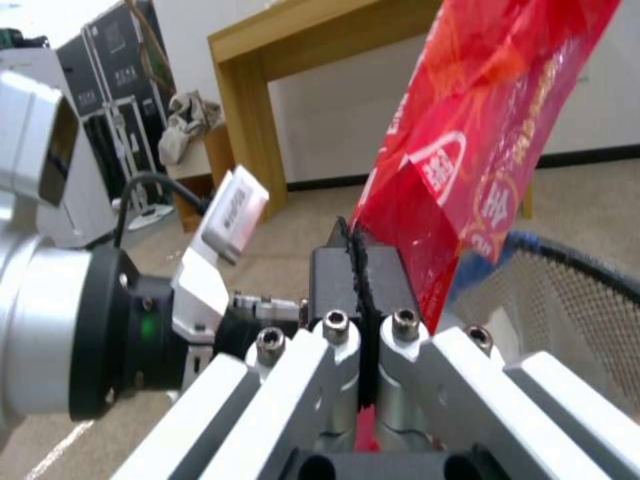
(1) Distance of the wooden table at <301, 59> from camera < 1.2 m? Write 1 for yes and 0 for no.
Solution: 0
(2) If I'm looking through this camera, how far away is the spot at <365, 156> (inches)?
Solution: 74.3 in
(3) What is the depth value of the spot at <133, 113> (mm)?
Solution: 2701 mm
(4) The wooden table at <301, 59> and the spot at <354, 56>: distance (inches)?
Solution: 13.0 in
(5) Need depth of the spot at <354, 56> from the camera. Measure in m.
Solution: 1.766 m
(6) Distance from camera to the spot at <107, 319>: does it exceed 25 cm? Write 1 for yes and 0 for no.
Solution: 0
